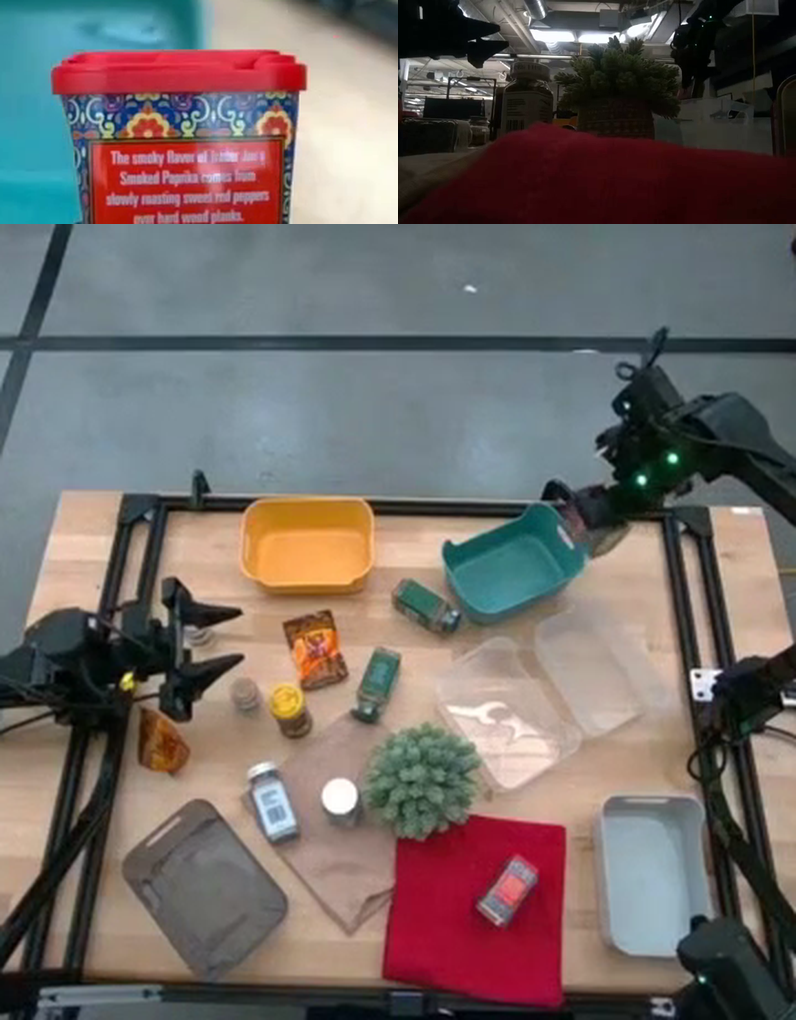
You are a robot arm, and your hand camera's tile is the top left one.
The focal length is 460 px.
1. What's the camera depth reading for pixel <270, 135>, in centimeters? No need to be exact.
Pixel <270, 135> has a depth from the camera of 8 cm.
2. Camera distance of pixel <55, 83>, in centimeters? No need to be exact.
Pixel <55, 83> is at a depth of 8 cm.
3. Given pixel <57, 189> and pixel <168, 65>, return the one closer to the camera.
Between pixel <168, 65> and pixel <57, 189>, the nearer to the camera turns out to be pixel <168, 65>.
